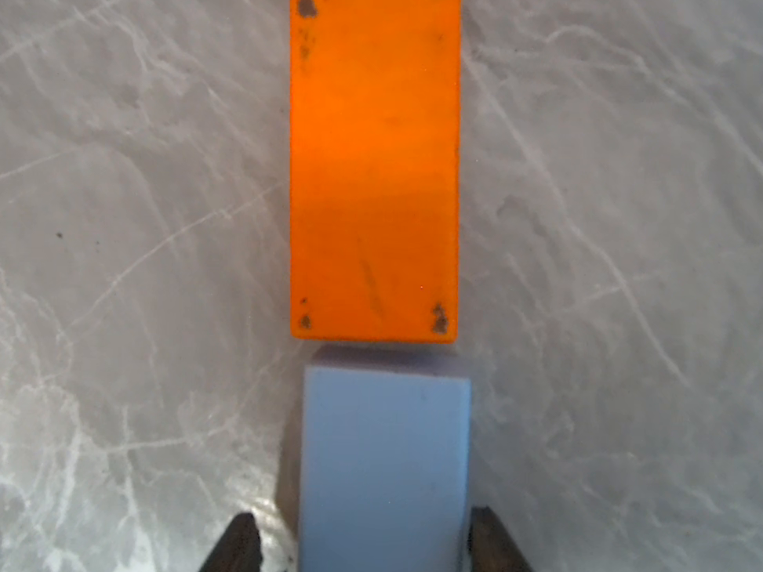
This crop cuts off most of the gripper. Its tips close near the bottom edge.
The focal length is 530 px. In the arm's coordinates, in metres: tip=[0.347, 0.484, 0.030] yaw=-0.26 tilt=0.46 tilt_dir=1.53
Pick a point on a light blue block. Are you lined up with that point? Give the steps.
Light blue block: at (384, 436)
Where the gripper would land: (370, 542)
Gap right in the image ≈ 0.003 m
Gap up in the image ≈ 0.020 m
Image right, in the arm's axes = (cos(yaw), sin(yaw)) = (cos(-0.26), sin(-0.26)) = (0.966, -0.257)
Image up, in the arm's axes = (-sin(yaw), cos(yaw)) = (0.257, 0.966)
Move = gap right * image right + gap up * image up = 0.003 * (0.966, -0.257) + 0.020 * (0.257, 0.966) = (0.008, 0.019) m
Goal = tip + move = (0.347, 0.484) + (0.008, 0.019) = (0.355, 0.503) m
Length of the move = sqrt(0.008^2 + 0.019^2) = 0.021 m
Lined up (within 0.02 m)? 0.021 >= 0.02, so no
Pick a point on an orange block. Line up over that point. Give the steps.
Orange block: at (373, 68)
Where the gripper would land: (370, 542)
Gap right in the image ≈ 0.001 m
Gap up in the image ≈ 0.078 m
Image right, in the arm's axes = (cos(yaw), sin(yaw)) = (cos(-0.26), sin(-0.26)) = (0.966, -0.257)
Image up, in the arm's axes = (-sin(yaw), cos(yaw)) = (0.257, 0.966)
Move = gap right * image right + gap up * image up = 0.001 * (0.966, -0.257) + 0.078 * (0.257, 0.966) = (0.021, 0.075) m
Goal = tip + move = (0.347, 0.484) + (0.021, 0.075) = (0.368, 0.559) m
Length of the move = sqrt(0.021^2 + 0.075^2) = 0.078 m
Lined up already (within 0.02 m)? 0.078 >= 0.02, so no
